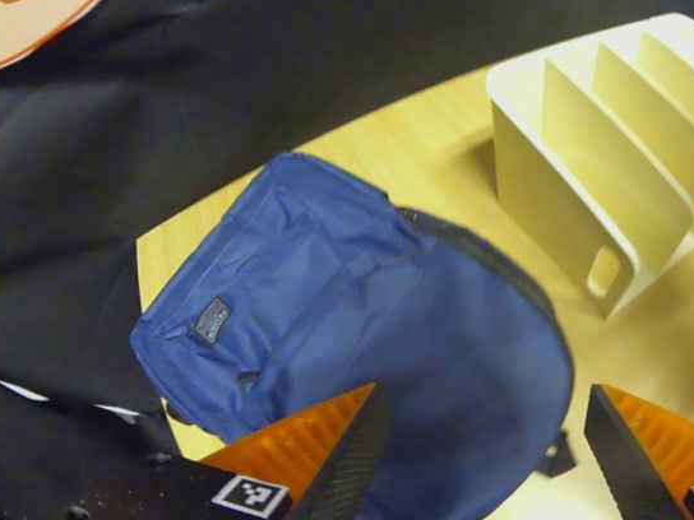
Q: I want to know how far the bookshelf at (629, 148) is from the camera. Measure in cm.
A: ~27.8 cm
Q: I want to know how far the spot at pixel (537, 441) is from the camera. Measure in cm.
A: ~26.1 cm
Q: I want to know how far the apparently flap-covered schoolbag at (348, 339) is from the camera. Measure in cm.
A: ~35.2 cm
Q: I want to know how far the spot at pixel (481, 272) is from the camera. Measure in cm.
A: ~32.9 cm
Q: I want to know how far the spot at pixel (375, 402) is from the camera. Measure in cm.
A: ~14.2 cm
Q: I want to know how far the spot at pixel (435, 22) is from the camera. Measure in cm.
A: ~44.8 cm
